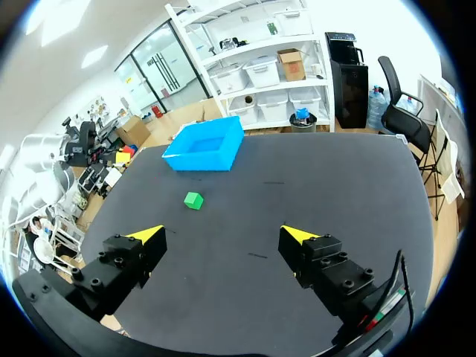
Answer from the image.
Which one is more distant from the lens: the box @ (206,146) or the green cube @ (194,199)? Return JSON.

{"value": "box"}

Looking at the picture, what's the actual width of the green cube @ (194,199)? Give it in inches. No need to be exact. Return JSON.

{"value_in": 2}

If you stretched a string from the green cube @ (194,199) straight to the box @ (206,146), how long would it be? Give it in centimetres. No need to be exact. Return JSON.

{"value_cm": 24}

